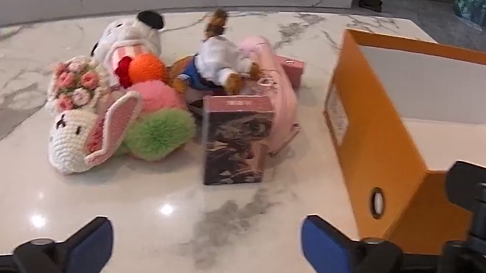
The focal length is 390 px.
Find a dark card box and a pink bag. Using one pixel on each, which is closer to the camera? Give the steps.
Dark card box: at (237, 125), depth ~ 32.7 cm
Pink bag: at (274, 84), depth ~ 37.4 cm
Depths: 32.7 < 37.4
Answer: dark card box
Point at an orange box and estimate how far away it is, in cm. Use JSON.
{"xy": [411, 107], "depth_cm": 45.5}
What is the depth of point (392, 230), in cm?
27.1
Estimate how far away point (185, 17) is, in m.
0.665
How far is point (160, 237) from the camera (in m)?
0.324
